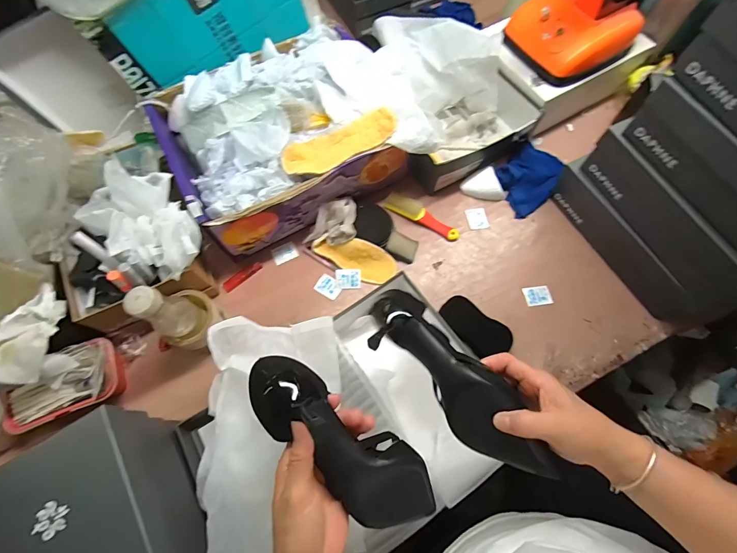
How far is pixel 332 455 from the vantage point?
0.33 metres

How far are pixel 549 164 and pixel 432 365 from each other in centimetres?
56.4

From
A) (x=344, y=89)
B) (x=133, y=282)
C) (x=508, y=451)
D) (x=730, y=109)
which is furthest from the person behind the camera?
(x=344, y=89)

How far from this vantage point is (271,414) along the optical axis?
1.082 feet

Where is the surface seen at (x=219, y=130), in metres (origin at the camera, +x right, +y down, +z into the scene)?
(-0.261, -0.256, 0.647)

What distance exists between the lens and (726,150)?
1.446 ft

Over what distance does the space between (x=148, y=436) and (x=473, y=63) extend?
817 mm

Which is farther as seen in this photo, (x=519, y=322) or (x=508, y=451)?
(x=519, y=322)

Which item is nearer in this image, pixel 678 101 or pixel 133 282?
pixel 678 101

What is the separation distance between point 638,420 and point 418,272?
0.64 metres

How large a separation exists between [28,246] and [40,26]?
35.0 centimetres

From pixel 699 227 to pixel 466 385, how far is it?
1.391 feet

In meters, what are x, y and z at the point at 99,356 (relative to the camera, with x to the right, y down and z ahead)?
(-0.432, 0.128, 0.595)

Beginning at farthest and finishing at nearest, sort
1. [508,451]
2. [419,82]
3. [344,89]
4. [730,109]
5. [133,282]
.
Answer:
[419,82], [344,89], [133,282], [730,109], [508,451]

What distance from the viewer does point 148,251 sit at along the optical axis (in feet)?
1.84

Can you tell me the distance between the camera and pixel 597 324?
64.2 centimetres

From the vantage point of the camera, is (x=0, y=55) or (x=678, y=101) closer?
(x=678, y=101)

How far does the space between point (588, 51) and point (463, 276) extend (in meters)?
0.47

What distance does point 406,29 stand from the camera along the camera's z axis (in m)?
0.76

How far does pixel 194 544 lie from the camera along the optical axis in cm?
45.0

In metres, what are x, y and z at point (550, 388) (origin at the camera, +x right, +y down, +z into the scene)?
(0.172, 0.106, 0.349)

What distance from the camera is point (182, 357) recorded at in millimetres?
654

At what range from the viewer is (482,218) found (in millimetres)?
726
